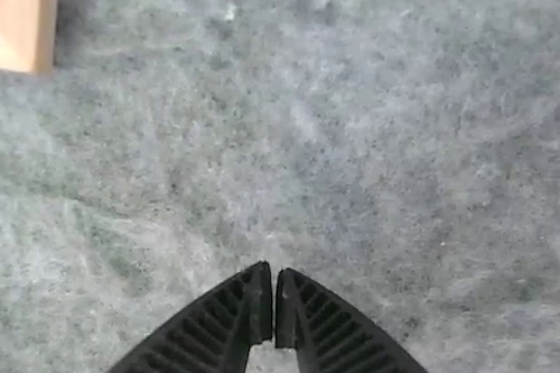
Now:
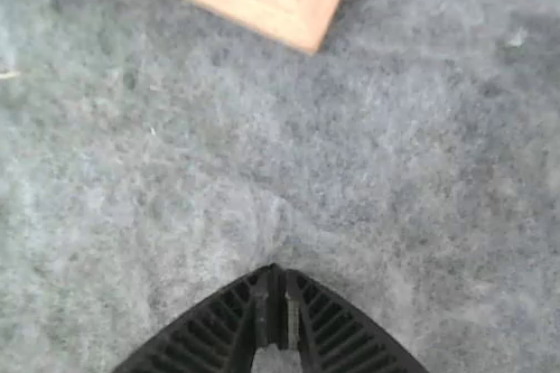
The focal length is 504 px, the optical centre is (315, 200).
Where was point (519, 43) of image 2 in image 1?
[232, 16]
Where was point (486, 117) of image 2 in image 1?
[230, 87]
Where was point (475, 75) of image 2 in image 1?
[202, 54]
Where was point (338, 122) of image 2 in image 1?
[102, 124]
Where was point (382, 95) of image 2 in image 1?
[132, 91]
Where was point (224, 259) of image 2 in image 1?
[44, 262]
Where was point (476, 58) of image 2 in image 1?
[195, 40]
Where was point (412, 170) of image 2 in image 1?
[179, 149]
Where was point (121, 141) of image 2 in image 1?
out of view
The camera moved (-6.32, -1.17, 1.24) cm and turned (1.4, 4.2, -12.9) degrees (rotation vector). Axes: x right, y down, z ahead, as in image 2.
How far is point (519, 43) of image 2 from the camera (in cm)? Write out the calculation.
Same point in image 1: (232, 16)
Lens distortion: small
Corrected for the turn = (232, 16) rotated by (-1.4, -4.2, 12.9) degrees = (237, 10)
Disparity in x = 237 - 519 = -282 px
Pixels from centre = 237 - 315 = -78 px
Depth = (focal length × move right - pixels from centre × move ahead) / disparity = (504 × (-6.32) - (-78) × 1.24) / (-282) = (-3185.28 - (-96.72)) / (-282) = -3088.56 / (-282) = 11.0 cm
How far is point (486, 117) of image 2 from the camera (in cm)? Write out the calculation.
Same point in image 1: (230, 87)
Lens distortion: small
Corrected for the turn = (230, 87) rotated by (-1.4, -4.2, 12.9) degrees = (219, 78)
Disparity in x = 219 - 486 = -267 px
Pixels from centre = 219 - 315 = -96 px
Depth = (focal length × move right - pixels from centre × move ahead) / disparity = (504 × (-6.32) - (-96) × 1.24) / (-267) = (-3185.28 - (-119.04)) / (-267) = -3066.24 / (-267) = 11.5 cm
